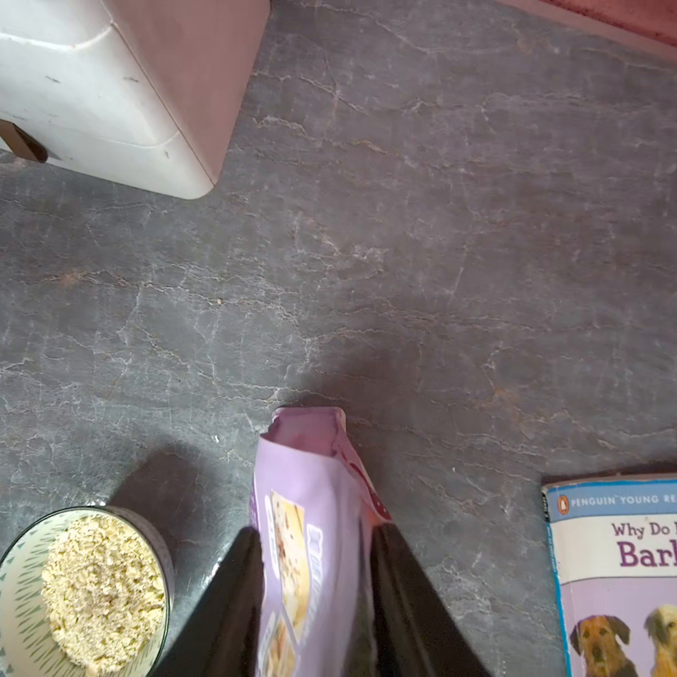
Lining the jaws up with the white drawer box at (40, 88) requires a translation of 15 centimeters left and 11 centimeters up.
To reach the blue dog-picture book at (673, 575), the hand has to go right.
Measured in the wrist cam image, the blue dog-picture book at (673, 575)'s vertical distance from the end effector's aim line is 17 centimeters down.
